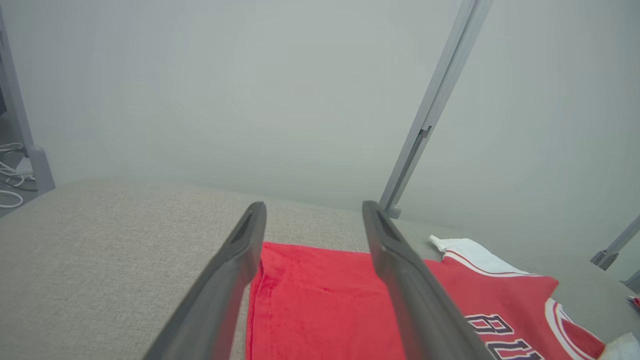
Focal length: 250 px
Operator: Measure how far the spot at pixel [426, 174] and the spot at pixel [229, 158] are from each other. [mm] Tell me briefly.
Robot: Approximately 578 mm.
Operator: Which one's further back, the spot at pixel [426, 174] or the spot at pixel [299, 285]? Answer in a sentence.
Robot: The spot at pixel [426, 174] lies farther out.
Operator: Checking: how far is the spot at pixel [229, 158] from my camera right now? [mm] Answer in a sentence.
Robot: I'd say 660 mm.
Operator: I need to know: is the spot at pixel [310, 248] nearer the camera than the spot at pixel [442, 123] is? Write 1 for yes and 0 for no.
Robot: 1
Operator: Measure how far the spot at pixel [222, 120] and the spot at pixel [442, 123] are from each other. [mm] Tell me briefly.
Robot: About 589 mm.
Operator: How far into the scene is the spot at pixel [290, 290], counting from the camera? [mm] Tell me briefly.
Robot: Maybe 250 mm.
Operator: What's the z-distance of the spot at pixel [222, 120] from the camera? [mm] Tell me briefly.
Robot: 611 mm from the camera.
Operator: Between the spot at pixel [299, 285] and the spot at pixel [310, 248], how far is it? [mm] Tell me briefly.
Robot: Somewhere around 54 mm.
